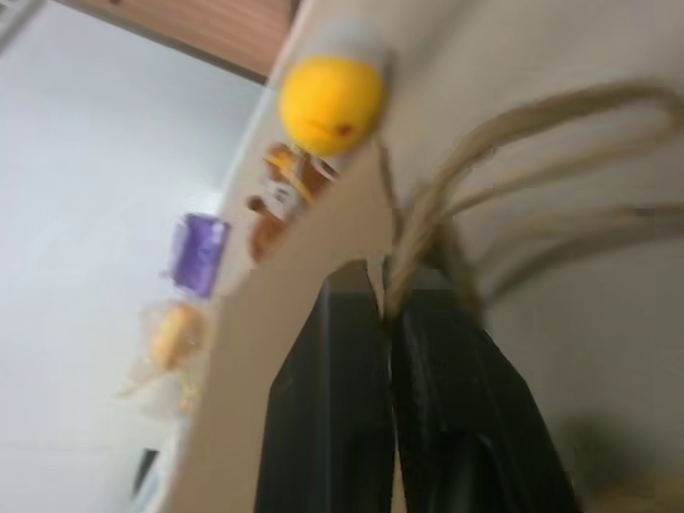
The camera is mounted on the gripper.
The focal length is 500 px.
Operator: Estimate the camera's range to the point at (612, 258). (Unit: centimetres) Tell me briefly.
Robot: The point at (612, 258) is at a depth of 11.5 cm.
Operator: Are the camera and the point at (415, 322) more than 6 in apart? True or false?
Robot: False.
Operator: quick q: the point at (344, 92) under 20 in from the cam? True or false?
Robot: True.
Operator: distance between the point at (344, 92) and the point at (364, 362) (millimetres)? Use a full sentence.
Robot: The direct distance between the point at (344, 92) and the point at (364, 362) works out to 241 mm.
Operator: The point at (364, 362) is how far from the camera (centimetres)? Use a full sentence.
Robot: The camera is separated from the point at (364, 362) by 6.5 cm.
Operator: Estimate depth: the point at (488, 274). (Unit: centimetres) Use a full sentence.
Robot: From the viewpoint of this photo, the point at (488, 274) is 15.2 cm away.
